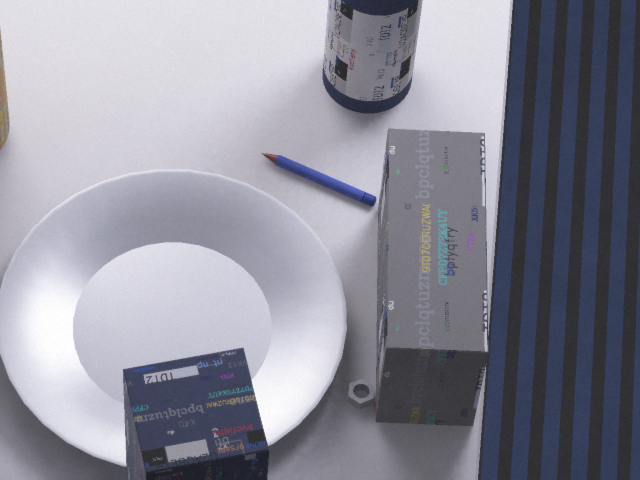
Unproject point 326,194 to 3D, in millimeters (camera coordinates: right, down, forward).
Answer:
(4, -31, 1713)

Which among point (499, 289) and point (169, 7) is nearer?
point (169, 7)

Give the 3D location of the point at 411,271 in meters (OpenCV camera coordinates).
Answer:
(0.057, 0.020, 1.570)

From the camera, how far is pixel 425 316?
155.4 cm

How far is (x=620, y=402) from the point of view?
2.697 meters

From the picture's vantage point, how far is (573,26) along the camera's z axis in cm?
296.0

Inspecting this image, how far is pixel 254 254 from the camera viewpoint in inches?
65.98

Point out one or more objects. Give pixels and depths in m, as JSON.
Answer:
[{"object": "pen", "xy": [322, 179], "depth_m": 1.711}, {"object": "box", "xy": [431, 278], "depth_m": 1.568}]

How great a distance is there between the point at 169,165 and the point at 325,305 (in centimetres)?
15.8

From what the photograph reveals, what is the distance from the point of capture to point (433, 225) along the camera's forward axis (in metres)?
1.589

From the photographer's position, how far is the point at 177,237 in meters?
1.683

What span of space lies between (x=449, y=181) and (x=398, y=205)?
1.50 inches

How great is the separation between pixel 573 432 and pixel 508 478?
0.091 metres

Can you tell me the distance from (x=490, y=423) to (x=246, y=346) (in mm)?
1065

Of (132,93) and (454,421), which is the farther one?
(132,93)

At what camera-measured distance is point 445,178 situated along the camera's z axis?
5.277 feet

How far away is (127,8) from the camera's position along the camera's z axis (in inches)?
70.41

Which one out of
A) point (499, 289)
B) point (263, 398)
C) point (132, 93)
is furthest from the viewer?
point (499, 289)
